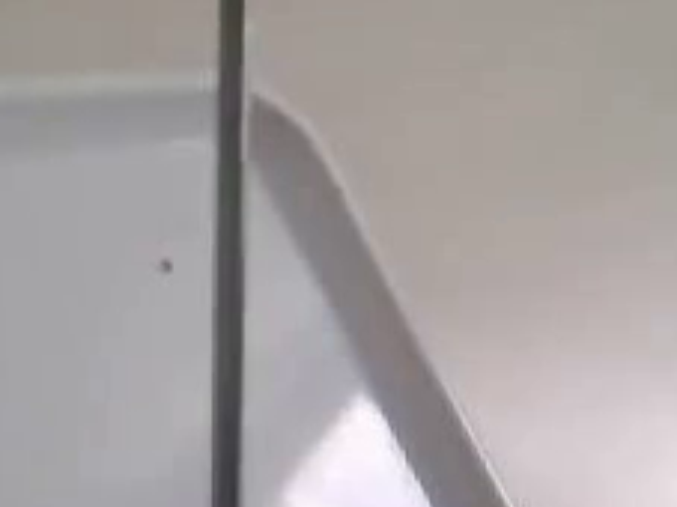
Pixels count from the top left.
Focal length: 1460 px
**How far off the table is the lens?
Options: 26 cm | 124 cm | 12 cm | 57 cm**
26 cm

